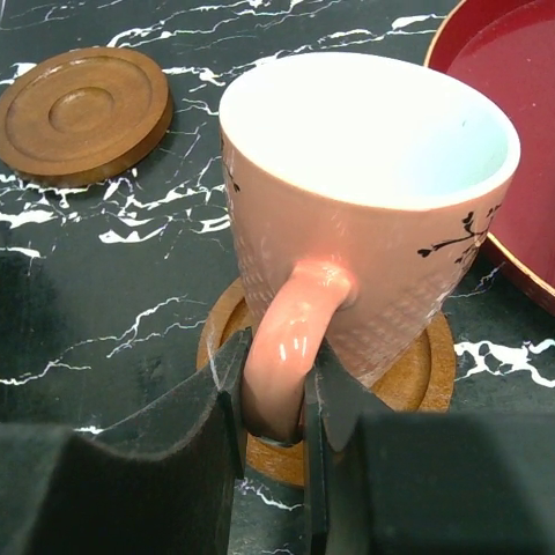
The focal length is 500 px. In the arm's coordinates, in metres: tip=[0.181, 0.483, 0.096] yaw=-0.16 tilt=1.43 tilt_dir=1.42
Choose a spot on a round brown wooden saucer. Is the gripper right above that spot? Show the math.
Round brown wooden saucer: at (412, 387)
Spot straight below the gripper: (295, 416)
Gap right in the picture ≈ 0.050 m
Gap up in the picture ≈ 0.007 m
Picture right, in the arm's axes = (cos(yaw), sin(yaw)) = (cos(-0.16), sin(-0.16)) = (0.987, -0.159)
Picture up, in the arm's axes = (-sin(yaw), cos(yaw)) = (0.159, 0.987)
Move = gap right × picture right + gap up × picture up = 0.050 × (0.987, -0.159) + 0.007 × (0.159, 0.987) = (0.050, -0.001) m
Target = tip + move = (0.181, 0.483) + (0.050, -0.001) = (0.231, 0.482) m
Length of the move = √(0.050² + (-0.001)²) = 0.050 m
Lined up (within 0.02 m)? 0.050 ≥ 0.02, so no
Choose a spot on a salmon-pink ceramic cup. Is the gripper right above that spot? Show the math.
Salmon-pink ceramic cup: at (371, 147)
Spot straight below the gripper: (295, 416)
Gap right in the picture ≈ 0.032 m
Gap up in the picture ≈ 0.057 m
Picture right, in the arm's axes = (cos(yaw), sin(yaw)) = (cos(-0.16), sin(-0.16)) = (0.987, -0.159)
Picture up, in the arm's axes = (-sin(yaw), cos(yaw)) = (0.159, 0.987)
Move = gap right × picture right + gap up × picture up = 0.032 × (0.987, -0.159) + 0.057 × (0.159, 0.987) = (0.041, 0.051) m
Target = tip + move = (0.181, 0.483) + (0.041, 0.051) = (0.222, 0.534) m
Length of the move = √(0.041² + 0.051²) = 0.065 m
Lined up (within 0.02 m)? 0.065 ≥ 0.02, so no
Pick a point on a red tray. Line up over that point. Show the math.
Red tray: at (531, 51)
Spot straight below the gripper: (295, 416)
Gap right in the picture ≈ 0.149 m
Gap up in the picture ≈ 0.220 m
Picture right, in the arm's axes = (cos(yaw), sin(yaw)) = (cos(-0.16), sin(-0.16)) = (0.987, -0.159)
Picture up, in the arm's axes = (-sin(yaw), cos(yaw)) = (0.159, 0.987)
Move = gap right × picture right + gap up × picture up = 0.149 × (0.987, -0.159) + 0.220 × (0.159, 0.987) = (0.182, 0.193) m
Target = tip + move = (0.181, 0.483) + (0.182, 0.193) = (0.363, 0.676) m
Length of the move = √(0.182² + 0.193²) = 0.265 m
Already lined up (within 0.02 m)? 0.265 ≥ 0.02, so no
